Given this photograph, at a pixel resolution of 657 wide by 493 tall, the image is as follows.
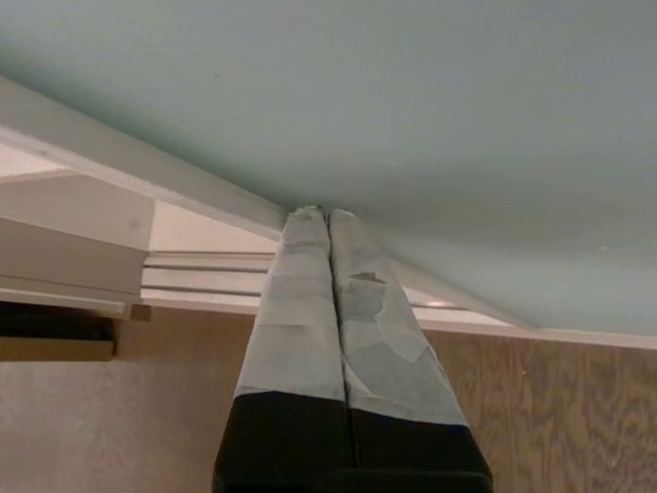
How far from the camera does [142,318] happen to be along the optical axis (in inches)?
41.89

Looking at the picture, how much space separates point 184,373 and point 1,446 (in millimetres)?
620

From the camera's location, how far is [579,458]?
71.7 cm

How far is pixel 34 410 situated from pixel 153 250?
556 mm

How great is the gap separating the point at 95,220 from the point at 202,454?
1.566ft

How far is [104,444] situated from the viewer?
3.469 feet

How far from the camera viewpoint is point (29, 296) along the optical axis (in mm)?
803

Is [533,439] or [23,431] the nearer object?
[533,439]

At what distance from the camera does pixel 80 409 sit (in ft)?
3.63

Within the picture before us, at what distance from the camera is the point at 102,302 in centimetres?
95.8

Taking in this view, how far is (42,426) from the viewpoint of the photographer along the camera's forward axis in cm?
115.0

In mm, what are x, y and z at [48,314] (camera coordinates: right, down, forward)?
(-590, 143, 1038)

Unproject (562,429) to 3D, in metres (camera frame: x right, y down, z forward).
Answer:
(0.315, 0.247, 0.731)

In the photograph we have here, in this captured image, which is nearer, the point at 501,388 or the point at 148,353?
the point at 501,388

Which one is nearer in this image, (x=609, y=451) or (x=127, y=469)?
(x=609, y=451)

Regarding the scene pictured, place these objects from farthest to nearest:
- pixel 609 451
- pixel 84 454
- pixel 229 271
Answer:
pixel 84 454 → pixel 229 271 → pixel 609 451

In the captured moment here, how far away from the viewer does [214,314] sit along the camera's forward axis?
1.00m

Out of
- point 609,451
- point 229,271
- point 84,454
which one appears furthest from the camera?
point 84,454

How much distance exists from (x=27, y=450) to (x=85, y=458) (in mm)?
205

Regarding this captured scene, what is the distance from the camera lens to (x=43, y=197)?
78.7 cm

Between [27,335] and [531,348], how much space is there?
2.968 feet

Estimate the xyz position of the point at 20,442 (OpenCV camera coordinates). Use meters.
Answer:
(-0.743, 0.472, 1.176)

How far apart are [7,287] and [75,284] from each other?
12.3 cm
